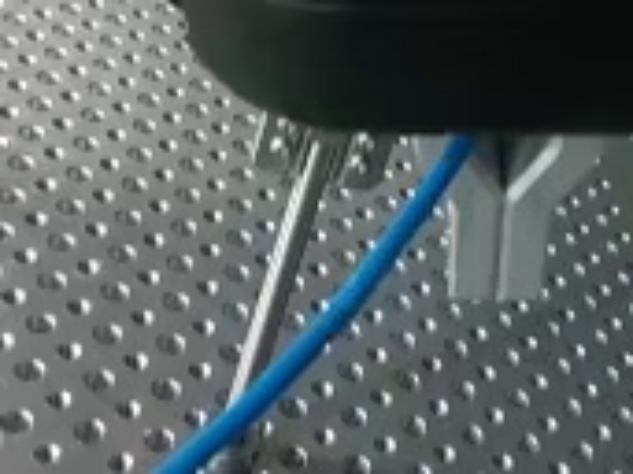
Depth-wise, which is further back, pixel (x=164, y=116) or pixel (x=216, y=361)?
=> pixel (x=164, y=116)
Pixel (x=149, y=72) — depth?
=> 49.1 cm
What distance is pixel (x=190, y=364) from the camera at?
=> 36.2 cm
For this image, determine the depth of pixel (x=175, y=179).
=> 43.5 cm
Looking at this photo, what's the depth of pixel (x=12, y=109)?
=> 44.3 cm
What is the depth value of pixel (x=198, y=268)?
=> 39.7 cm
